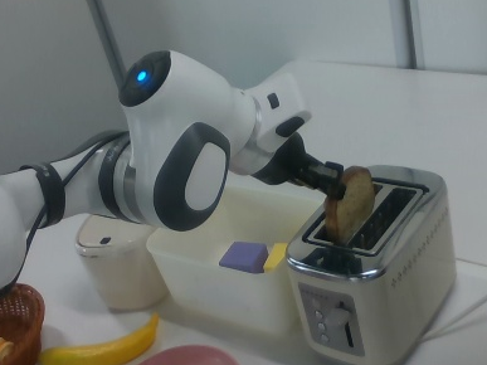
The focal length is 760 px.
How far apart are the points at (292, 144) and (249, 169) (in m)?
0.06
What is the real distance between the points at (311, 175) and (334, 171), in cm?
2.8
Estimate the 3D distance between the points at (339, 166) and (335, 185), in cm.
2.4
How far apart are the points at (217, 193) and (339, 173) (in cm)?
19.5
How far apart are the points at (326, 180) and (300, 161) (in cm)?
4.8
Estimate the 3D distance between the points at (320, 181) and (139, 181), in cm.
28.1
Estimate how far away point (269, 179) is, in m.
0.91
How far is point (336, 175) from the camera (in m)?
0.92
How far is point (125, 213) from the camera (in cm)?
80.7
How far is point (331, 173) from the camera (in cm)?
92.2
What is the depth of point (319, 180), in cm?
96.7
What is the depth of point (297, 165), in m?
0.91
